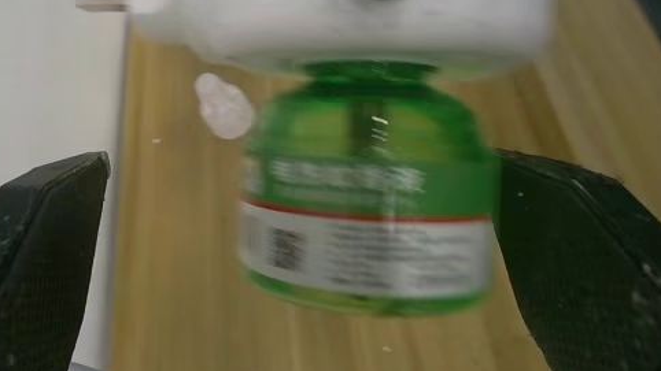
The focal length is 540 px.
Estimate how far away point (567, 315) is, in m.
0.074
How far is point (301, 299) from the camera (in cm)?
7.7
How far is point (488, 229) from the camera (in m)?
0.081
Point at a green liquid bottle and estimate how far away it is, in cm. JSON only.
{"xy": [368, 208], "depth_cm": 7.6}
